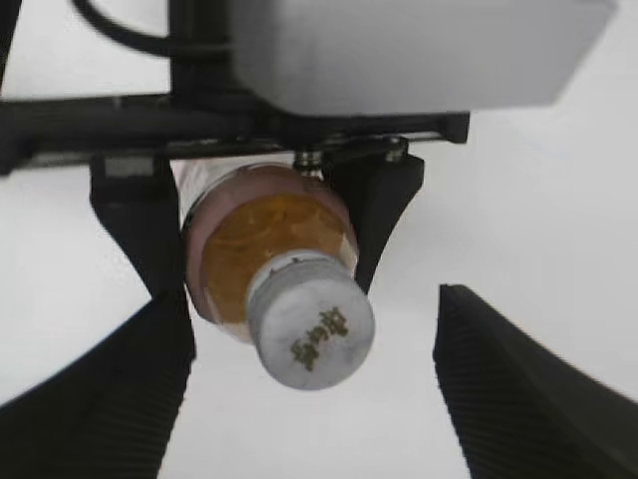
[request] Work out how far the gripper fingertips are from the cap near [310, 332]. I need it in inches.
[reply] 0.6 inches in a straight line.
